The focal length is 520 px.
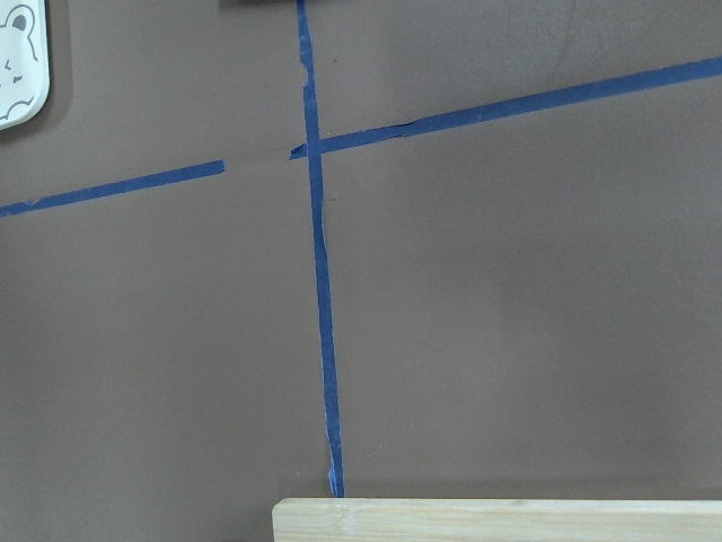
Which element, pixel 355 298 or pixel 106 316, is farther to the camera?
pixel 106 316

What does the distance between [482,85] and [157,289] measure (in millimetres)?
279

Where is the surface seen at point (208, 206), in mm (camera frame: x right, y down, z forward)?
(-116, -47, 391)

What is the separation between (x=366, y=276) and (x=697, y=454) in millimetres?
213

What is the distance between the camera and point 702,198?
28.5 centimetres

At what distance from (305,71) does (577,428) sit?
11.51 inches

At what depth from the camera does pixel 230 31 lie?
392 mm

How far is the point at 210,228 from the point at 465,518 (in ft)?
0.857

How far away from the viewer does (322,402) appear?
354 mm

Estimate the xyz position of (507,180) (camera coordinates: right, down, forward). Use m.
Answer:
(0.089, -0.055, 0.320)

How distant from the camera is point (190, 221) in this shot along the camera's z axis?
39.6 centimetres

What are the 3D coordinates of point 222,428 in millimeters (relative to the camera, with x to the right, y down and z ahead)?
(-101, 115, 378)

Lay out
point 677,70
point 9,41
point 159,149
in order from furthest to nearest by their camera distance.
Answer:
point 9,41
point 159,149
point 677,70

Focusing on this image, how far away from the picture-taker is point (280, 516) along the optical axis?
1.114 feet

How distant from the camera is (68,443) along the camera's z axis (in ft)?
1.396

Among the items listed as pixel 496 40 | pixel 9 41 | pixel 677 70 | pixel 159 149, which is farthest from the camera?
pixel 9 41

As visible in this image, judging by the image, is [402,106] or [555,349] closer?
[555,349]

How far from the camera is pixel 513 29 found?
12.71 inches

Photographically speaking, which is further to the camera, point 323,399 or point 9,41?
point 9,41

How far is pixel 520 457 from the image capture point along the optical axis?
1.016 feet

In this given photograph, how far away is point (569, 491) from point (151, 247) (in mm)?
336

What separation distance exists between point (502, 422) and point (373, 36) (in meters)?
0.264

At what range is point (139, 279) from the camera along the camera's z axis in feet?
1.345
